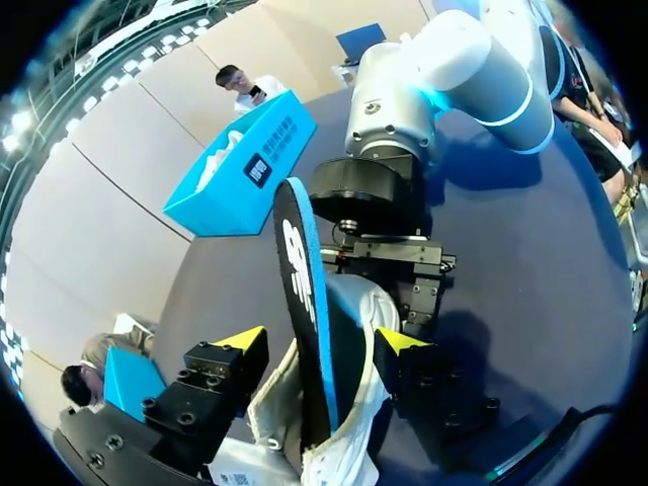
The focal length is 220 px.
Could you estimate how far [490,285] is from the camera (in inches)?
6.59

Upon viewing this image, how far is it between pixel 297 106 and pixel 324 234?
14.94 inches

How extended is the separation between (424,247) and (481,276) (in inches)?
3.96

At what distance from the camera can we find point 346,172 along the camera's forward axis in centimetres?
12.2

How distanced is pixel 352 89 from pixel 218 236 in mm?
660

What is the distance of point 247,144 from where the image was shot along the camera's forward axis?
0.355 metres

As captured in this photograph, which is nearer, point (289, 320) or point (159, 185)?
point (289, 320)

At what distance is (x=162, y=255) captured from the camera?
4.232 ft

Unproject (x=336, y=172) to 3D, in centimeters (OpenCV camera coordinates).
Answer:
(0.9, -4.6, 12.5)

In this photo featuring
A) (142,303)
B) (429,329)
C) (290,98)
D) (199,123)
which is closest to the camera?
(429,329)

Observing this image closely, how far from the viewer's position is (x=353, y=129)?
0.178 meters

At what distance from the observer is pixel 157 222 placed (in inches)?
49.26

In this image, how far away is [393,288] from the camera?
8.80 inches

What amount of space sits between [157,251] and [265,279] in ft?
4.816

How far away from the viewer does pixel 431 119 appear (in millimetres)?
169

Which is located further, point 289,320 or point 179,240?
point 179,240

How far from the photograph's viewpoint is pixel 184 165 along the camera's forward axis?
144.0cm

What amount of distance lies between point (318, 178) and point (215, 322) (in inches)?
13.14

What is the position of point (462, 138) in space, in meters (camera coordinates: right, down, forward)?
(0.240, -0.188, 0.274)

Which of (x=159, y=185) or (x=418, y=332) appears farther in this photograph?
(x=159, y=185)

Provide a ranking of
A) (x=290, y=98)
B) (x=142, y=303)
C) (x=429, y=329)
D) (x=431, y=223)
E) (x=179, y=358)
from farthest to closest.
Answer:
(x=142, y=303)
(x=290, y=98)
(x=179, y=358)
(x=431, y=223)
(x=429, y=329)

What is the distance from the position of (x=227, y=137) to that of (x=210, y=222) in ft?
1.246

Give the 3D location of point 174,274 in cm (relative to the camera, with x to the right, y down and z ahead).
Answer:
(-115.2, 21.2, 137.6)
